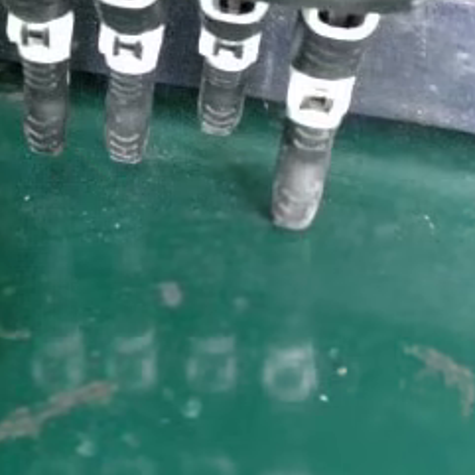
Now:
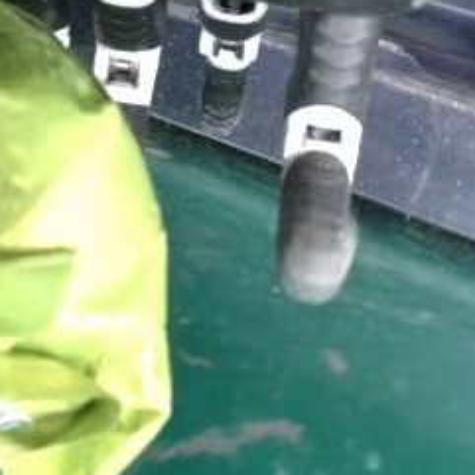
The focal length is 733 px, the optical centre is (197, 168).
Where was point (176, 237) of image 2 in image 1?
[4, 196]
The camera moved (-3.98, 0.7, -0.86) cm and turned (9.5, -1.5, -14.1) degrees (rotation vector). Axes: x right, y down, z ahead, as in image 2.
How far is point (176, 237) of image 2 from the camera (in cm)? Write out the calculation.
Match in image 1: (4, 196)
Lens distortion: small
Without the rotation = (4, 196) rotated by (-9.5, 1.5, 14.1) degrees = (6, 271)
Disparity in x = 6 − 176 = -170 px
Pixels from centre = 6 − 197 = -191 px
Depth = (focal length × move right − pixels from centre × move ahead) / disparity = (733 × (-3.98) − (-191) × (-0.86)) / (-170) = (-2917.34 − 164.26) / (-170) = -3081.6 / (-170) = 18.1 cm
